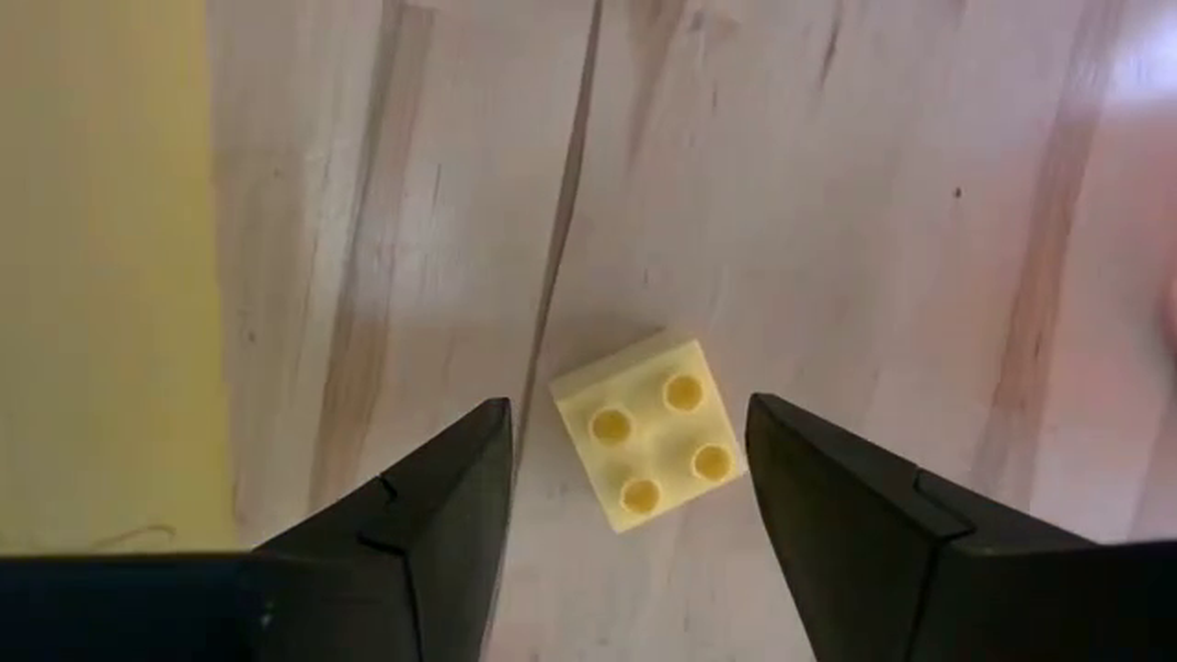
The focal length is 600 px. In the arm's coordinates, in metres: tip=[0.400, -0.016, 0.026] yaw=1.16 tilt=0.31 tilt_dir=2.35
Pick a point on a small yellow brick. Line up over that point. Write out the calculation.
Small yellow brick: at (648, 427)
Spot straight below the gripper: (628, 414)
Error right in the image: about 0.004 m
Error up in the image: about -0.002 m
Image right, in the arm's axes = (cos(yaw), sin(yaw)) = (cos(1.16), sin(1.16)) = (0.399, 0.917)
Image up, in the arm's axes = (-sin(yaw), cos(yaw)) = (-0.917, 0.399)
Move = error right * image right + error up * image up = 0.004 * (0.399, 0.917) + (-0.002) * (-0.917, 0.399) = (0.003, 0.003) m
New position = tip + move = (0.400, -0.016) + (0.003, 0.003) = (0.403, -0.013) m
Distance to move = sqrt(0.003^2 + 0.003^2) = 0.004 m
Lined up before the move (within 0.02 m)? 0.004 < 0.02, so yes
